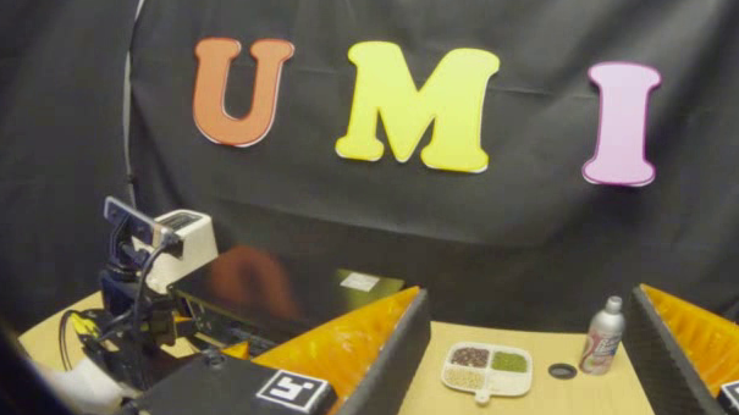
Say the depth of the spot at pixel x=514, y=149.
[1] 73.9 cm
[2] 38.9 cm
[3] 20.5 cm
1
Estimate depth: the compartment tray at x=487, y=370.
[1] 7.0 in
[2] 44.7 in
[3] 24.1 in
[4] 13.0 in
3
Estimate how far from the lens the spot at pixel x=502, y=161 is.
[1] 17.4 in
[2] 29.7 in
2
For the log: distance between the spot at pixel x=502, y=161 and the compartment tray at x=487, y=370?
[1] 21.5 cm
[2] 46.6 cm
2
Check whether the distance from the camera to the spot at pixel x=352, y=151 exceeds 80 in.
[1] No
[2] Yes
1
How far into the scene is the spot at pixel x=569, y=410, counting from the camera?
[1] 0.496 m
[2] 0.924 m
1
